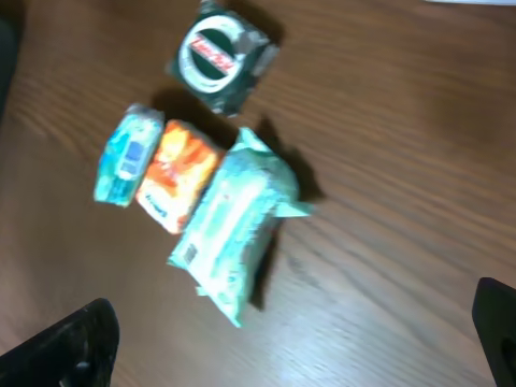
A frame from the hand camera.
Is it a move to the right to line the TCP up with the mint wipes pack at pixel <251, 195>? No
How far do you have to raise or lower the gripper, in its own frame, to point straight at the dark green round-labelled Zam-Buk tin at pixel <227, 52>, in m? Up by 0.059 meters
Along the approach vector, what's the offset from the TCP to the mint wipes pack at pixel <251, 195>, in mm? 137 millimeters
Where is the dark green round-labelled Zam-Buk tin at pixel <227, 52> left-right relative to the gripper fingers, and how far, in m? Left by 0.042 meters
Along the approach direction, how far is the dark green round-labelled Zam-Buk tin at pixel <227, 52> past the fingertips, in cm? 19.6 centimeters
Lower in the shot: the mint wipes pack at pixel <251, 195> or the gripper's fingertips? The gripper's fingertips
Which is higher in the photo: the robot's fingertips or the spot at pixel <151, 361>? The robot's fingertips
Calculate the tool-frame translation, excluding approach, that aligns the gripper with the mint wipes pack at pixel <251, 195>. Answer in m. Left by 0.023 meters, then down by 0.027 meters
